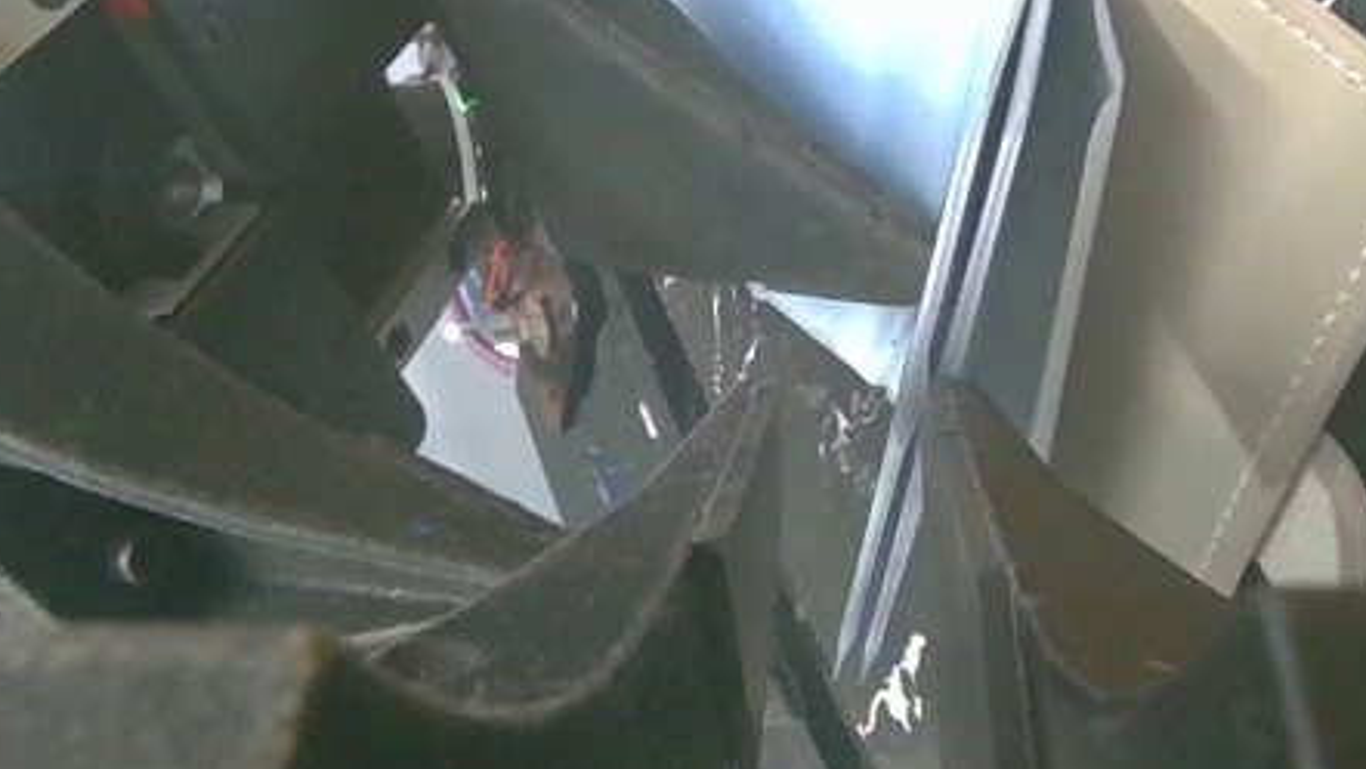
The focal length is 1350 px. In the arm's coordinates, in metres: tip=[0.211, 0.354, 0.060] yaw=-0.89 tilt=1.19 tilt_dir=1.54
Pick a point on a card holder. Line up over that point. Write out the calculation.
Card holder: at (1253, 217)
Going straight down, the gripper lands at: (1149, 344)
Error right in the picture ≈ 0.017 m
Error up in the picture ≈ 0.019 m
Picture right, in the arm's axes = (cos(yaw), sin(yaw)) = (cos(-0.89), sin(-0.89)) = (0.629, -0.777)
Picture up, in the arm's axes = (-sin(yaw), cos(yaw)) = (0.777, 0.629)
Move = error right × picture right + error up × picture up = 0.017 × (0.629, -0.777) + 0.019 × (0.777, 0.629) = (0.025, -0.001) m
New position = tip + move = (0.211, 0.354) + (0.025, -0.001) = (0.236, 0.353) m
Length of the move = √(0.025² + (-0.001)²) = 0.025 m
Lined up already (within 0.02 m)? 0.025 ≥ 0.02, so no
